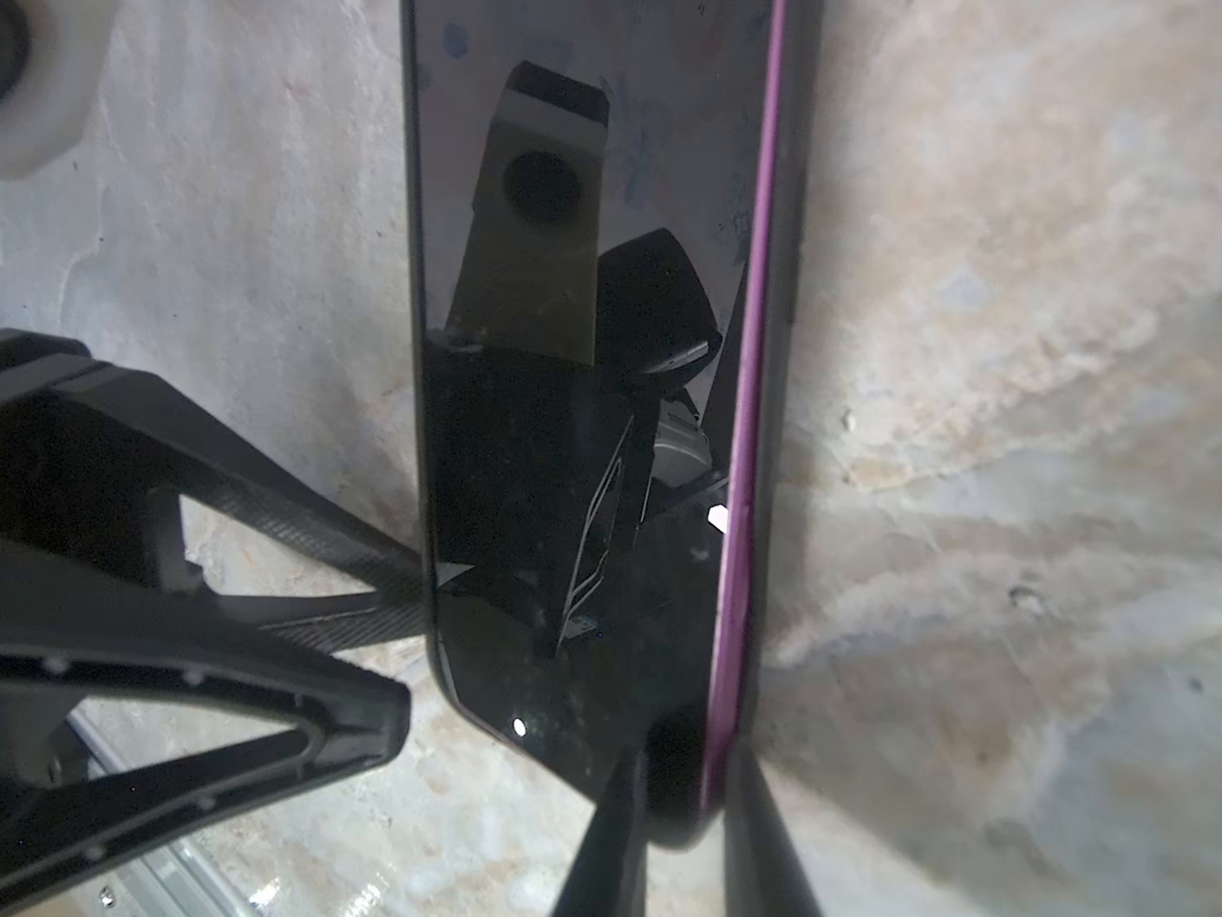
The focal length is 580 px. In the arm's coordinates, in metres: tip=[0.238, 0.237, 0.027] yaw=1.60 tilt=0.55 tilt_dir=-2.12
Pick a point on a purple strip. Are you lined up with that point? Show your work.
Purple strip: pixel (753, 380)
Going straight down, the gripper lands at: (687, 769)
Gap right in the image ≈ 0.010 m
Gap up in the image ≈ 0.061 m
Image right, in the arm's axes = (cos(yaw), sin(yaw)) = (cos(1.60), sin(1.60)) = (-0.029, 1.000)
Image up, in the arm's axes = (-sin(yaw), cos(yaw)) = (-1.000, -0.029)
Move = gap right × image right + gap up × image up = 0.010 × (-0.029, 1.000) + 0.061 × (-1.000, -0.029) = (-0.061, 0.008) m
Goal = tip + move = (0.238, 0.237) + (-0.061, 0.008) = (0.177, 0.245) m
Length of the move = √((-0.061)² + 0.008²) = 0.062 m
Lined up (within 0.02 m)? 0.062 ≥ 0.02, so no
